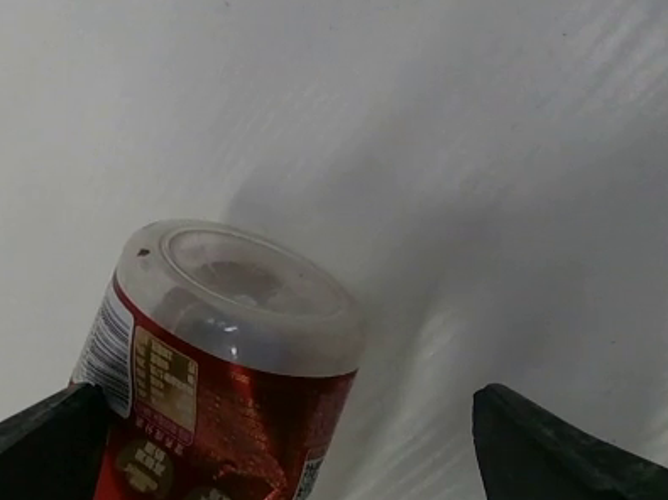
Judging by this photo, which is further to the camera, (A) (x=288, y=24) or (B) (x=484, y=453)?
(A) (x=288, y=24)

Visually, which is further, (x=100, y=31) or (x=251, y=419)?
(x=100, y=31)

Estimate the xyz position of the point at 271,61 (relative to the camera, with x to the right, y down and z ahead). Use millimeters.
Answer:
(-16, -49, 178)

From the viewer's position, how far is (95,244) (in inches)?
7.99

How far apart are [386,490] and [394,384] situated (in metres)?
0.031

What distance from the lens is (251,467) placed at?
0.130 metres

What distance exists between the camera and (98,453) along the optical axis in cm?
11.5

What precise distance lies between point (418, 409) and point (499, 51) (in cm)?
9.0

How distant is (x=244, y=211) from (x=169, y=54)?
0.048 meters

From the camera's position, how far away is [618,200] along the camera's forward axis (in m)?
0.153

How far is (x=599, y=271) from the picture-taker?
0.156 meters

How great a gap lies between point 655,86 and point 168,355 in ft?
0.391

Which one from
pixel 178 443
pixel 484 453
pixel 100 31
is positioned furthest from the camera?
pixel 100 31

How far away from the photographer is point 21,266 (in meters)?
0.214

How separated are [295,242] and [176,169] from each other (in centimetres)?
4.1

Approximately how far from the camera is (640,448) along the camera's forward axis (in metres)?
0.156

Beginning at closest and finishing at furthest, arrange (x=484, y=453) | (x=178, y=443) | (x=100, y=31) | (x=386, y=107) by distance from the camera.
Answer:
(x=484, y=453)
(x=178, y=443)
(x=386, y=107)
(x=100, y=31)

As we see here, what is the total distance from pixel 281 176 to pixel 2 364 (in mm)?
124

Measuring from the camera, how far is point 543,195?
0.158m

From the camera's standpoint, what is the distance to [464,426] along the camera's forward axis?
125 mm

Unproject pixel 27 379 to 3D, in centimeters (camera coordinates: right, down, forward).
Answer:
(-10.4, 4.4, 21.9)

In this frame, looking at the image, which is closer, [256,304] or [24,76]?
[256,304]

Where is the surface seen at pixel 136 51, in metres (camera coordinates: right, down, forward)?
(-0.056, -0.056, 0.191)
